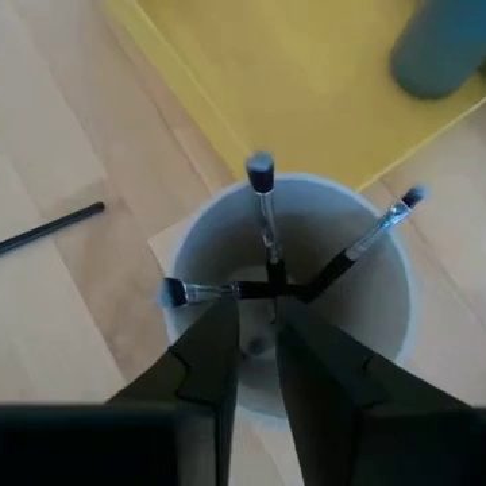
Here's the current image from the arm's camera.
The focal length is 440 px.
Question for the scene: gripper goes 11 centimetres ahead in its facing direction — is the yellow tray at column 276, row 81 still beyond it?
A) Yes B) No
A
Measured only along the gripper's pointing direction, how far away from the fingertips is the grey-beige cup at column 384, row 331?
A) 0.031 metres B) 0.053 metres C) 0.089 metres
A
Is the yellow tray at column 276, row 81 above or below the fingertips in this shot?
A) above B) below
A
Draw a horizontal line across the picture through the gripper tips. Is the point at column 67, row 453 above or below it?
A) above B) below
B
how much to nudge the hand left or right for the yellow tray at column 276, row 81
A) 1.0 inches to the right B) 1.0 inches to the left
A
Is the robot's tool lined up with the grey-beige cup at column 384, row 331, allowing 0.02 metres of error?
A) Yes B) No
B
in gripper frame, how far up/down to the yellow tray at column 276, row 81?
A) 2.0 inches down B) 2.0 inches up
B
